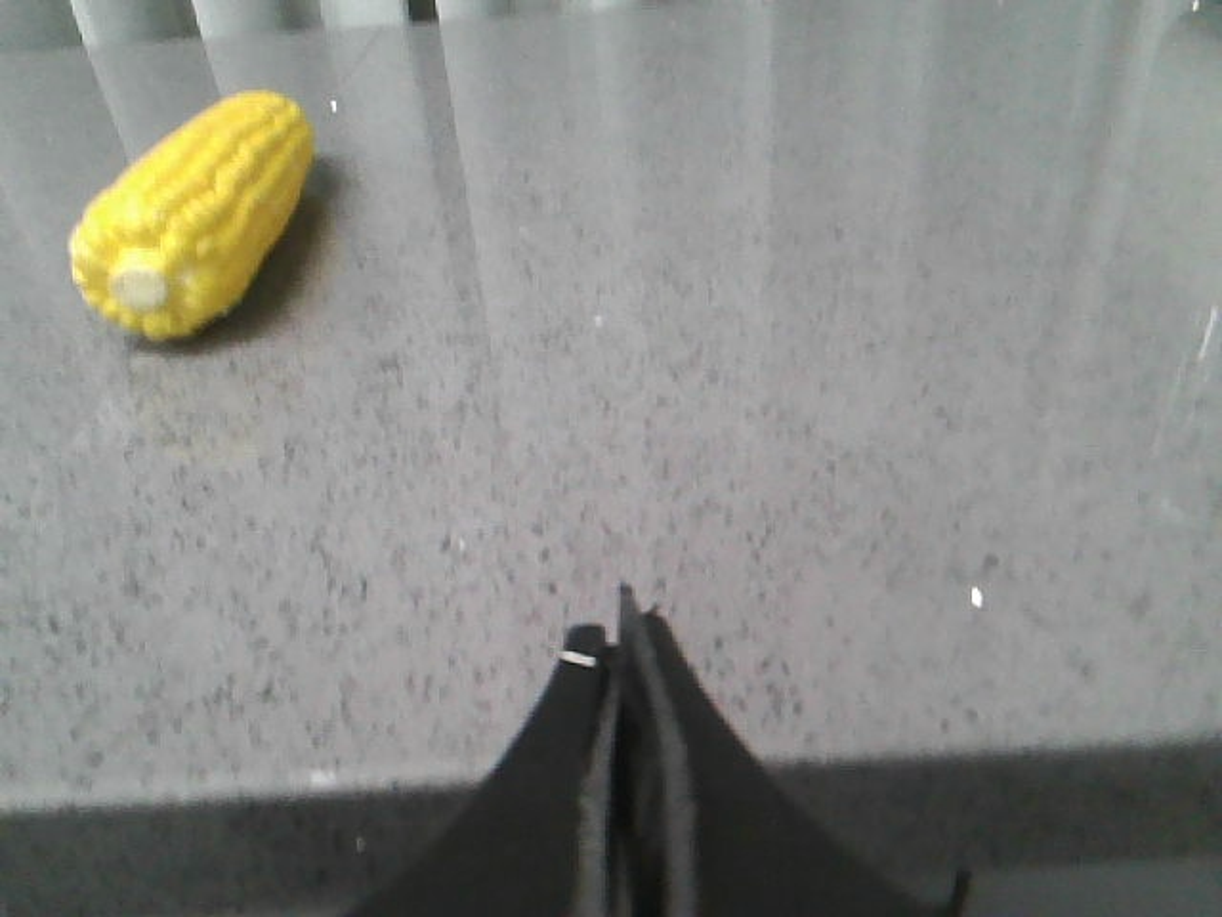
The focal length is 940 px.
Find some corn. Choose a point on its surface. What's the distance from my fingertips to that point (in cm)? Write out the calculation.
Where the fingertips would meet: pixel (629, 694), depth ≈ 11.7 cm
Corn: pixel (167, 247), depth ≈ 28.0 cm
Ahead = object depth − fingertip depth = 28.0 − 11.7 = 16.3 cm
Right of the fingertips ≈ -13.2 cm
Down from the fingertips ≈ -8.8 cm
Distance = √(ahead² + right² + down²) = √(16.3² + (-13.2)² + (-8.8)²) = 22.7 cm
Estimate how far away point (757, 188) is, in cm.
38.6
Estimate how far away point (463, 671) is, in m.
0.19
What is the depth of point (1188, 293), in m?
0.29
